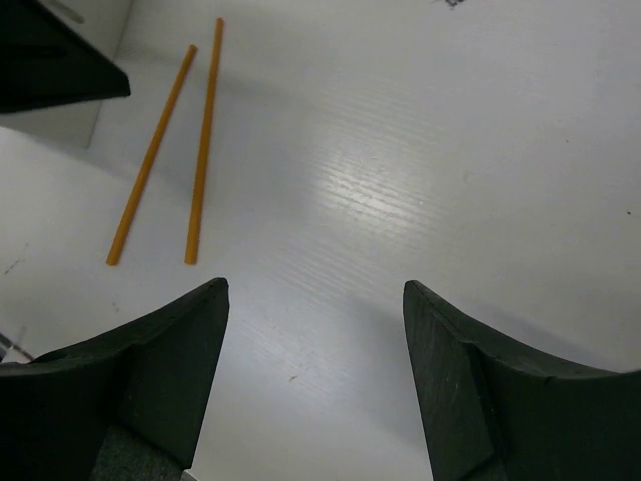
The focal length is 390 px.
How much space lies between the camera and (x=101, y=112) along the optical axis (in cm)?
33.4

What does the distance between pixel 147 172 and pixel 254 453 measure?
9.03 inches

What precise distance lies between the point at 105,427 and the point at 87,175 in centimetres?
32.9

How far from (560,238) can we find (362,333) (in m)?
0.131

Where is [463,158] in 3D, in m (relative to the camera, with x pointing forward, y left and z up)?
(0.242, -0.082, 0.049)

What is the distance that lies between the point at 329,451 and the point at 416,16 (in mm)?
293

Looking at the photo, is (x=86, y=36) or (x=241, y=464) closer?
(x=241, y=464)

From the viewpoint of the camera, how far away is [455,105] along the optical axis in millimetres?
244

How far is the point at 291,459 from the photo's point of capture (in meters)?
0.269

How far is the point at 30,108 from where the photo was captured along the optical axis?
18.3cm

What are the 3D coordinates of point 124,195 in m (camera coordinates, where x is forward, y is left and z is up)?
(0.323, 0.169, 0.035)

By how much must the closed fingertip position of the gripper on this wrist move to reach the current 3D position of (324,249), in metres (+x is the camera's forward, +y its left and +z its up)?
(0.118, -0.002, 0.011)

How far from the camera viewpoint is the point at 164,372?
9.2 centimetres

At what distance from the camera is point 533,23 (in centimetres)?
23.2

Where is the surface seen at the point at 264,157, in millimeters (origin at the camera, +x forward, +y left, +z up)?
(284, 47, 58)

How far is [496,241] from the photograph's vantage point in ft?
0.768

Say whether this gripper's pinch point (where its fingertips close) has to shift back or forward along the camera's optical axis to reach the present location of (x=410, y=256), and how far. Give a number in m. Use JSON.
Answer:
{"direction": "forward", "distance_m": 0.100}

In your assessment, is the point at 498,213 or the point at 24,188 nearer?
the point at 498,213

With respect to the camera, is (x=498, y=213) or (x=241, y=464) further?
(x=241, y=464)

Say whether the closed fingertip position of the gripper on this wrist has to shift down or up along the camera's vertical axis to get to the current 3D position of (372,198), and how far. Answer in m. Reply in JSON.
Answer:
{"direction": "up", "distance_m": 0.044}

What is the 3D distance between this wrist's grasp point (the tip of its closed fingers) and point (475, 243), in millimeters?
130

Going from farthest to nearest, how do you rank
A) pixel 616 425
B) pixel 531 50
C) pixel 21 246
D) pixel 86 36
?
pixel 21 246 > pixel 86 36 > pixel 531 50 > pixel 616 425

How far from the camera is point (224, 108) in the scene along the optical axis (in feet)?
0.970

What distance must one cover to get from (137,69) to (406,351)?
30.5 cm

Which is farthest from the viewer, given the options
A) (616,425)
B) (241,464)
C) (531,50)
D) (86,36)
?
(86,36)

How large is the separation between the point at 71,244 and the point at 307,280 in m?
0.223

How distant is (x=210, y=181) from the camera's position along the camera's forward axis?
0.297 m
